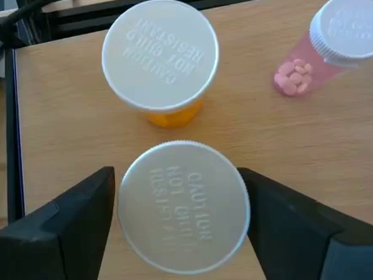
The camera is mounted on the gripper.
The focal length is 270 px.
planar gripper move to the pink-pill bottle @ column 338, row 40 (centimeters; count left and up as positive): -6, 5
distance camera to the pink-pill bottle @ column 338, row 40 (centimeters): 10
